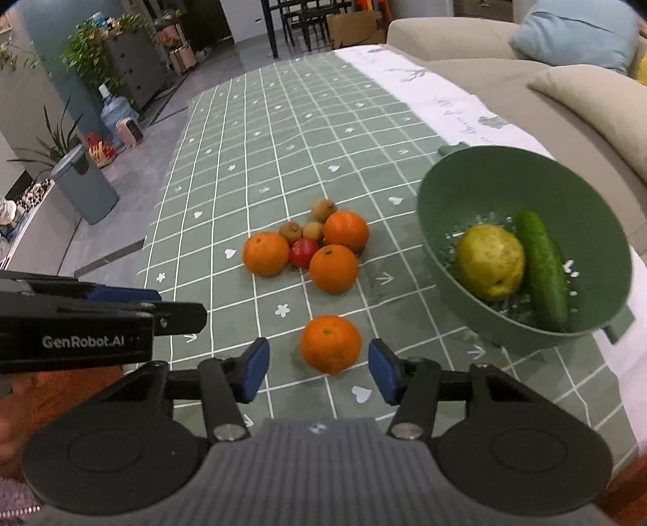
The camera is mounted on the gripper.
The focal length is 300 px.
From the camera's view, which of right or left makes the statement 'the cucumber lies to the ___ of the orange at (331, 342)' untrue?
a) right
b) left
b
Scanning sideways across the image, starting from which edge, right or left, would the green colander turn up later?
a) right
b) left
b
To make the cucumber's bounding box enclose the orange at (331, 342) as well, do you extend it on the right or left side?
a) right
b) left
b
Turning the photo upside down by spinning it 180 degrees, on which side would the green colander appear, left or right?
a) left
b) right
a
